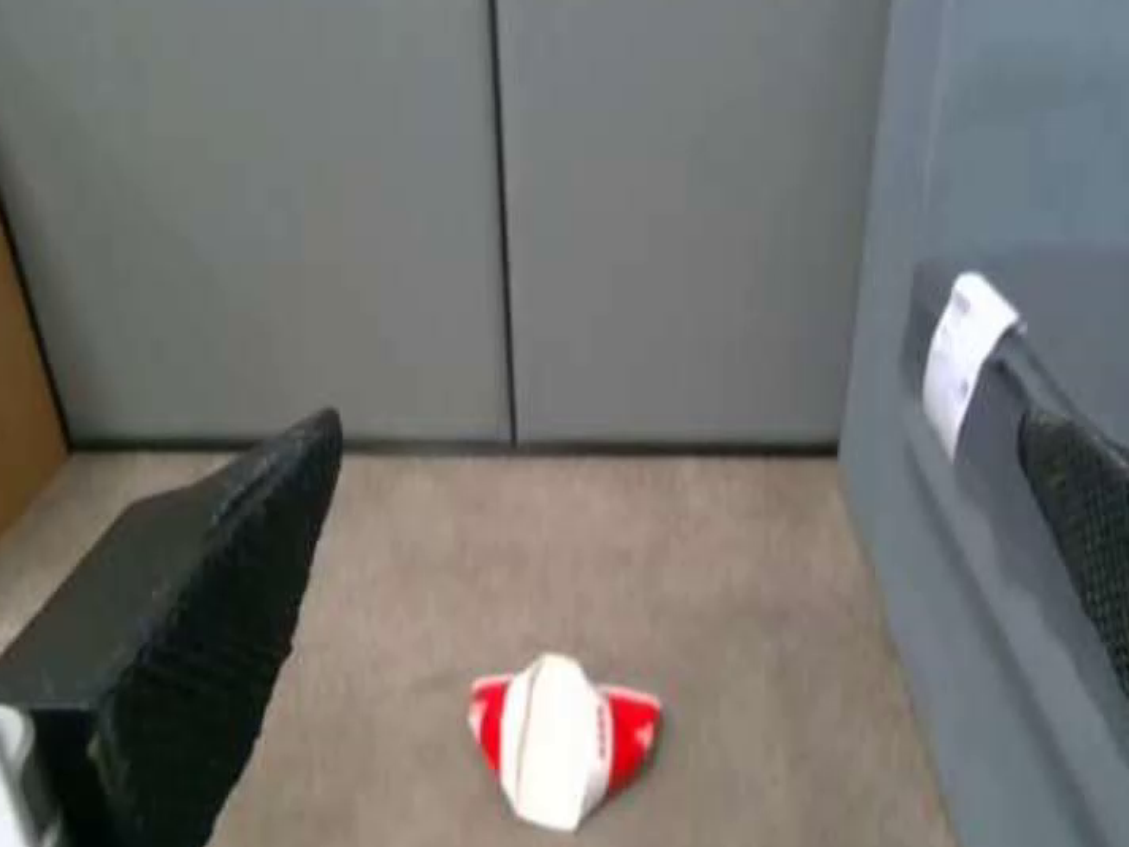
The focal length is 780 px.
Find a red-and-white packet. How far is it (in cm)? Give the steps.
Position in the image: (560, 736)
Opposite edges: (492, 771), (647, 694)
Span in pixels = √((647 − 492)² + (771 − 694)²) = 173 px
True span ≈ 14.5 cm
Depth = focal length × true span ÷ span in pixels = 780 × 14.5 ÷ 173 = 65.4 cm
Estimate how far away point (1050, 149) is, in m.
0.64
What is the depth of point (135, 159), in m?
0.86
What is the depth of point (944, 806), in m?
0.62
